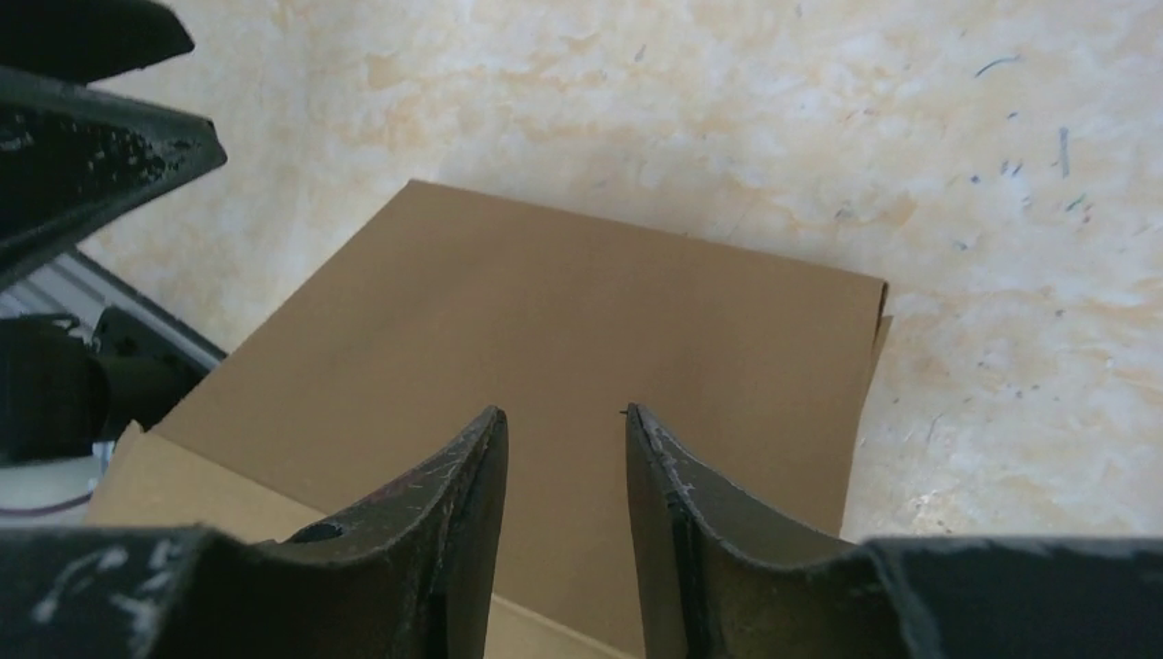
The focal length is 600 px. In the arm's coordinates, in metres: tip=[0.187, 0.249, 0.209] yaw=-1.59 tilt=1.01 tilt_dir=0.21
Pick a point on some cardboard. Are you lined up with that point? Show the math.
Cardboard: at (554, 315)
Where the gripper would land if lowered vertically: (691, 404)
Error right in the picture ≈ -0.042 m
Error up in the picture ≈ 0.039 m
Picture right, in the arm's axes = (cos(yaw), sin(yaw)) = (cos(-1.59), sin(-1.59)) = (-0.019, -1.000)
Picture up, in the arm's axes = (-sin(yaw), cos(yaw)) = (1.000, -0.019)
Move = error right × picture right + error up × picture up = -0.042 × (-0.019, -1.000) + 0.039 × (1.000, -0.019) = (0.040, 0.041) m
Target = tip + move = (0.187, 0.249) + (0.040, 0.041) = (0.227, 0.290) m
Distance to move = √(0.040² + 0.041²) = 0.057 m
Lined up (within 0.02 m)? 0.057 ≥ 0.02, so no
